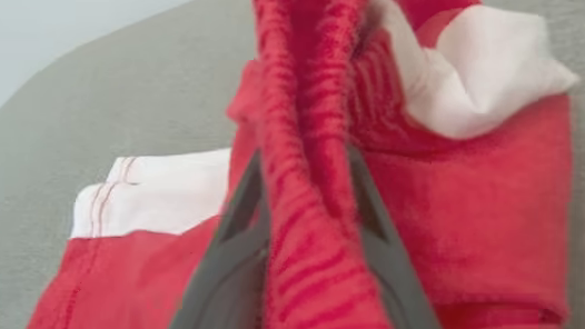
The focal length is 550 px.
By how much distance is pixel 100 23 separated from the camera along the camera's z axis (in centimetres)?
72.5

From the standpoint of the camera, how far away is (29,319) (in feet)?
0.88

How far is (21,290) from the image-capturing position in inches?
11.71

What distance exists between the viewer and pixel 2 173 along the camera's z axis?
1.461 ft

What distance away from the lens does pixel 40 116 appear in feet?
1.61

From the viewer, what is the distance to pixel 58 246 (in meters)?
0.31

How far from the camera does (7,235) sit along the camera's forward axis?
356 millimetres

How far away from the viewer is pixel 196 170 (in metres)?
0.28

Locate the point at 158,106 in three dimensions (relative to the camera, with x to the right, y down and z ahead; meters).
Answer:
(-0.086, -0.038, 0.357)

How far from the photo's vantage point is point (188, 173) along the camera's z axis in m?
0.28
